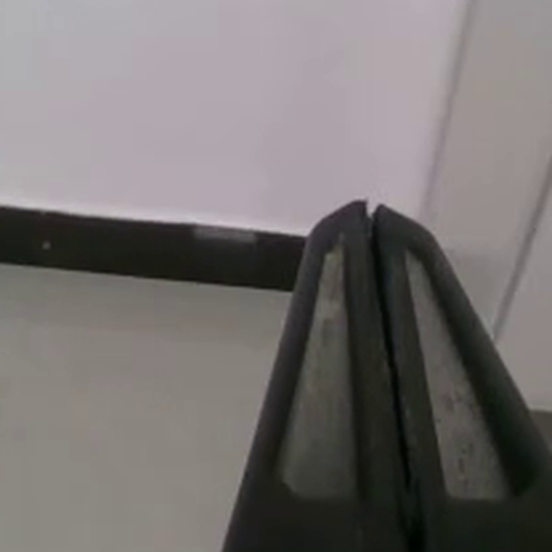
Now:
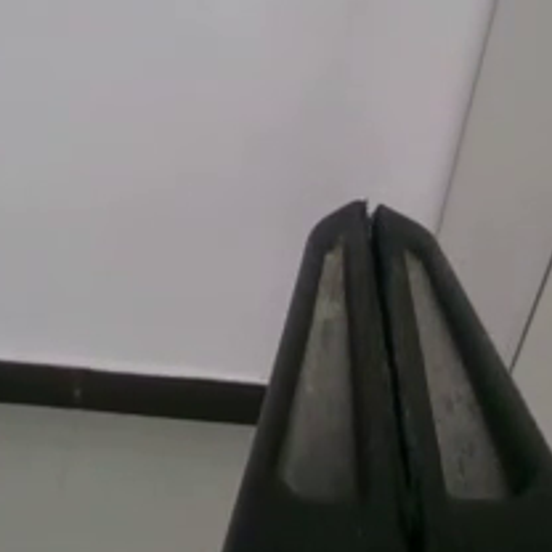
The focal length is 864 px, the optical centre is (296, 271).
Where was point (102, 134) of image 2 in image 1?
out of view
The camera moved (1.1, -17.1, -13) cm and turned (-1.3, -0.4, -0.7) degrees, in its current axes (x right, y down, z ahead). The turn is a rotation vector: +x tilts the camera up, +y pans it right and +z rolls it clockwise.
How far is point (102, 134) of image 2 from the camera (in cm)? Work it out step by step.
Same point in image 1: out of view, so can't triangulate
Depth ≈ 71.9 cm
